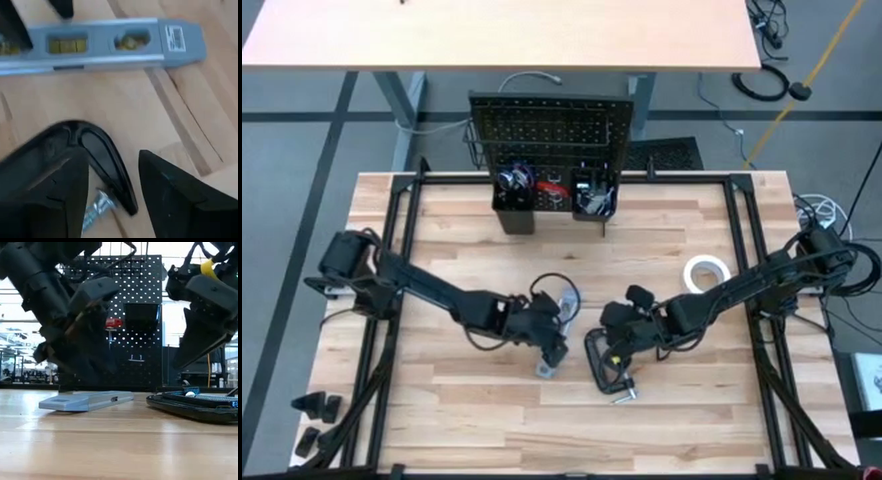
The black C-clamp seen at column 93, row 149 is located 4 cm from the end effector's fingertips.
